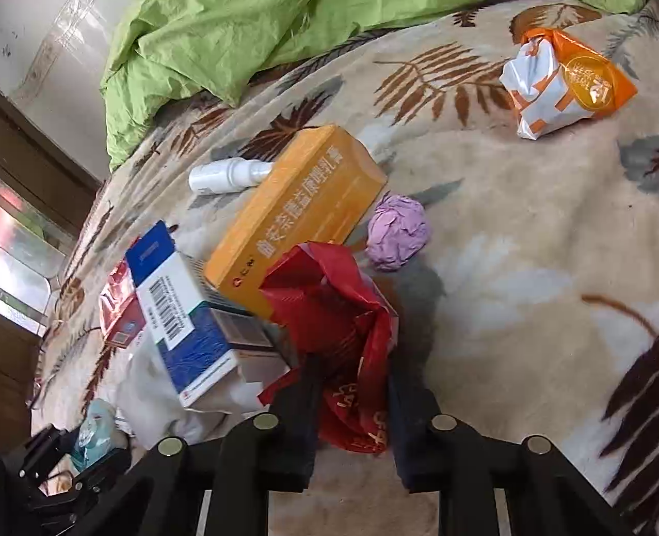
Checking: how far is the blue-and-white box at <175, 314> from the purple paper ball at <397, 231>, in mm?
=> roughly 109 millimetres
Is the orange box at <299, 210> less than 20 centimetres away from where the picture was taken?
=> yes
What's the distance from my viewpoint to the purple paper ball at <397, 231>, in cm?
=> roughly 13.7 centimetres
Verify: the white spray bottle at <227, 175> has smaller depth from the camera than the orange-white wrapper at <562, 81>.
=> no
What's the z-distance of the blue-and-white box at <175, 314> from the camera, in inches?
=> roughly 5.4 inches
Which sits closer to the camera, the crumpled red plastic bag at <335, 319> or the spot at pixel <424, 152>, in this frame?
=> the crumpled red plastic bag at <335, 319>
